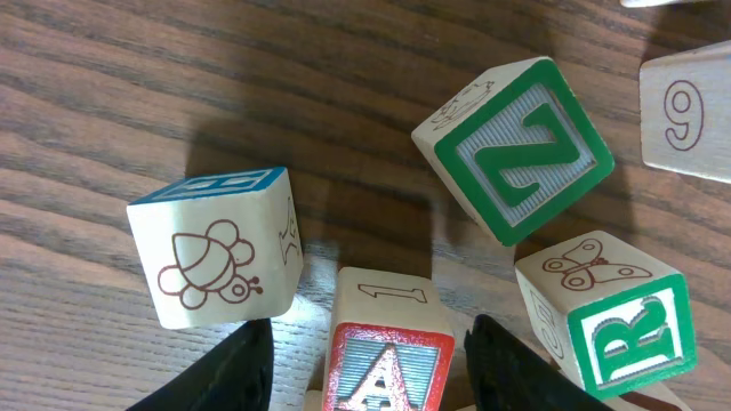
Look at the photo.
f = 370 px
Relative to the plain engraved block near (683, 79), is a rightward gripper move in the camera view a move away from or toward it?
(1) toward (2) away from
(1) toward
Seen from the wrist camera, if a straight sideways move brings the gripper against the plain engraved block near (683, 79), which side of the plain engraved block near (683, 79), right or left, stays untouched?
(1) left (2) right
(2) right
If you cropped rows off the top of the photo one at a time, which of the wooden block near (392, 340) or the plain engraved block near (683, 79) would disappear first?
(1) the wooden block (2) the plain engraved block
(2) the plain engraved block
